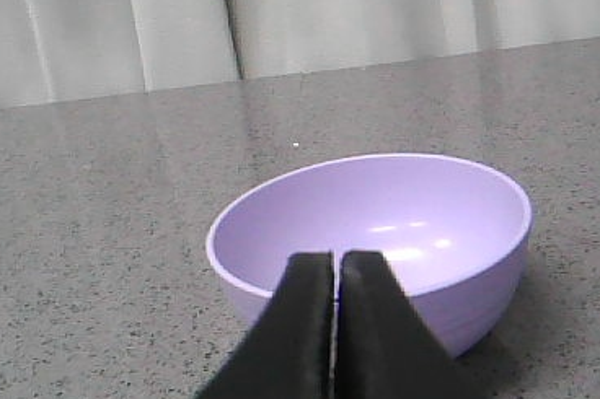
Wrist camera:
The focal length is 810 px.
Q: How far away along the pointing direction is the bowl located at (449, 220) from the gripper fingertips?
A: I'd say 23.0 cm.
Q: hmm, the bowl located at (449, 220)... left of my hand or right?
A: From what I can see, right.
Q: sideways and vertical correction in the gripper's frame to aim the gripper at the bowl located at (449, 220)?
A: It's 5.3 cm to the right and 11.2 cm down in the gripper's frame.
